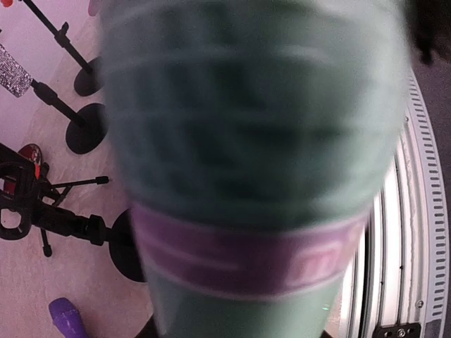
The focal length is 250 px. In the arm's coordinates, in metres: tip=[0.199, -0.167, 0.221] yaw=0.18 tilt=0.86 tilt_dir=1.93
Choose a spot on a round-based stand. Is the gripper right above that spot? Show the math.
Round-based stand: pixel (82, 140)
Going straight down, the gripper lands at: (264, 273)
Offset right in the picture ~ -0.319 m
Offset up in the picture ~ 0.226 m
Picture right, in the arm's axes = (cos(yaw), sin(yaw)) = (cos(0.18), sin(0.18)) = (0.984, 0.179)
Picture up, in the arm's axes = (-sin(yaw), cos(yaw)) = (-0.179, 0.984)
Move = offset right * picture right + offset up * picture up = -0.319 * (0.984, 0.179) + 0.226 * (-0.179, 0.984) = (-0.354, 0.165) m
Target = tip + move = (0.199, -0.167) + (-0.354, 0.165) = (-0.155, -0.002) m
Length of the move = sqrt((-0.354)**2 + 0.165**2) = 0.391 m
Lined up (within 0.02 m)? 0.391 >= 0.02, so no
